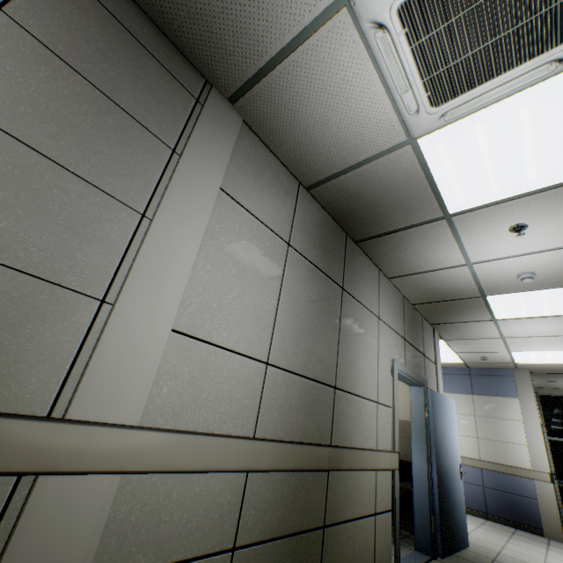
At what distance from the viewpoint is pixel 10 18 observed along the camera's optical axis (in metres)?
1.18

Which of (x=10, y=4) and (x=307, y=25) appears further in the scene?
(x=307, y=25)

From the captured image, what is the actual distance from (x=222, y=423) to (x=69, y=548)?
0.75 m

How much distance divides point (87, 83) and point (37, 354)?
4.19 feet

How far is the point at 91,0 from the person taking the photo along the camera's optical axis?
1.45 meters

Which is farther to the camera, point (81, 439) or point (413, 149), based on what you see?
point (413, 149)

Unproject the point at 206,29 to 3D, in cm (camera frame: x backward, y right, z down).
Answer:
(-170, -45, -152)

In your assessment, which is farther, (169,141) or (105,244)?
(169,141)

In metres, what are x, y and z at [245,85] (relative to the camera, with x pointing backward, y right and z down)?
(-1.96, -0.25, -1.37)

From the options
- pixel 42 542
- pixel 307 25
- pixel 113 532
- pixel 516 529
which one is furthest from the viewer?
pixel 516 529

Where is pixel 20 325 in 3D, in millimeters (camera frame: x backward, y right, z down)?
(-1043, -966, 165)

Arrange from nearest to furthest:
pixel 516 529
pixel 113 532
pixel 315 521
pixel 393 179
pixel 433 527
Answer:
pixel 113 532
pixel 315 521
pixel 393 179
pixel 433 527
pixel 516 529

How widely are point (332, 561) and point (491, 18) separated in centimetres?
357

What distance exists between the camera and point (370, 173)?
2443 mm

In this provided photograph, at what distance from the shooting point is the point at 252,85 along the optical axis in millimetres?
1957

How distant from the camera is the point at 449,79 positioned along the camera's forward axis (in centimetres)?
167

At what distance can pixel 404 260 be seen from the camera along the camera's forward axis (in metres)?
3.55

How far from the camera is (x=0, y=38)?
1144 mm

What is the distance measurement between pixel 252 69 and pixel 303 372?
2.19 meters

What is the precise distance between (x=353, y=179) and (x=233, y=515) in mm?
2587

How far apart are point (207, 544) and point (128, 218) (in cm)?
170

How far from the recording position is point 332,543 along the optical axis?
2.16m

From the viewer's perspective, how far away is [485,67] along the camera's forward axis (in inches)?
62.7
